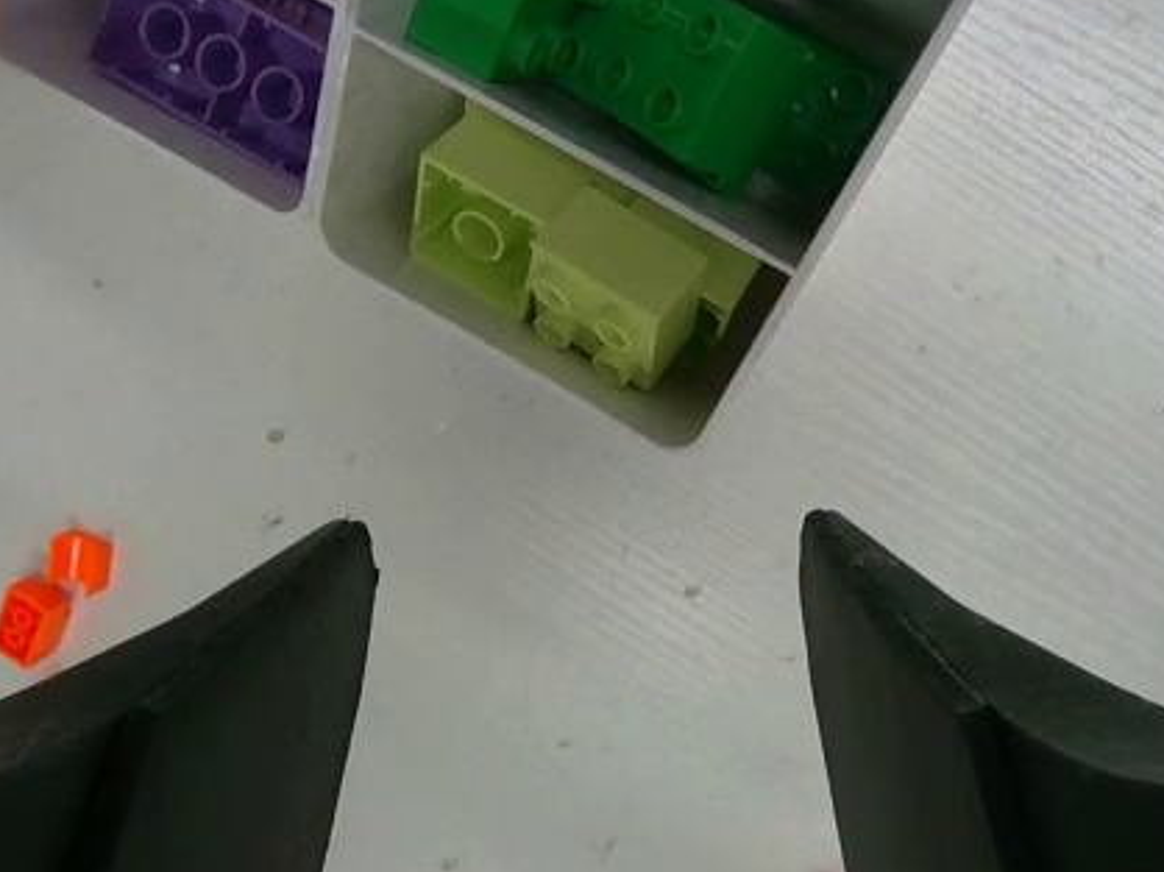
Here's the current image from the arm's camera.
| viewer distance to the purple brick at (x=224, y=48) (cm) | 26 |
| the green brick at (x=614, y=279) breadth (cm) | 4 |
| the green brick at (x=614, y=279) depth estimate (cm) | 22 |
